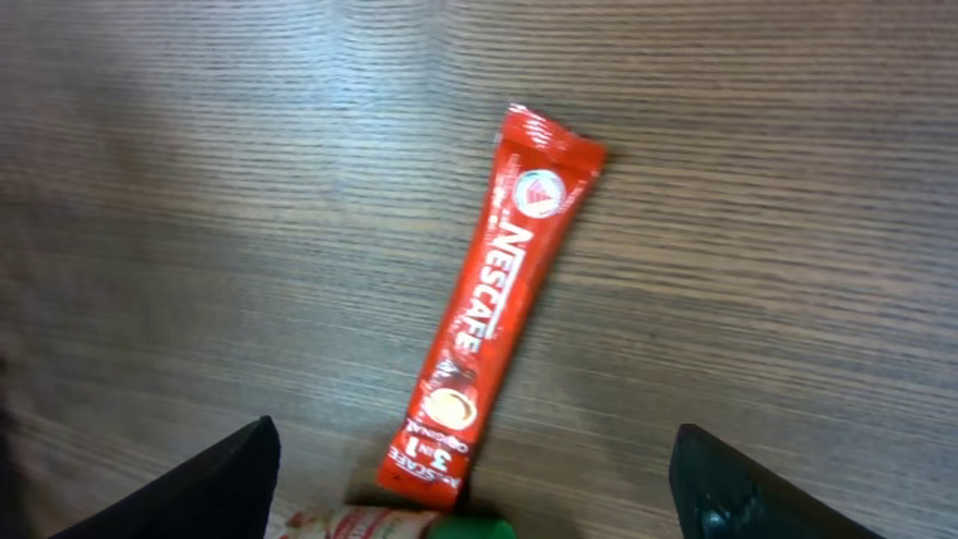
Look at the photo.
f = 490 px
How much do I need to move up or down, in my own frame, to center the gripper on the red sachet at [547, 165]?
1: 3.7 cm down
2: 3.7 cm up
2
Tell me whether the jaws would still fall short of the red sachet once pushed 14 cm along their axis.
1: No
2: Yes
1
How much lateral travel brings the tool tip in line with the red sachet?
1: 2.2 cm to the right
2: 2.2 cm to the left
1
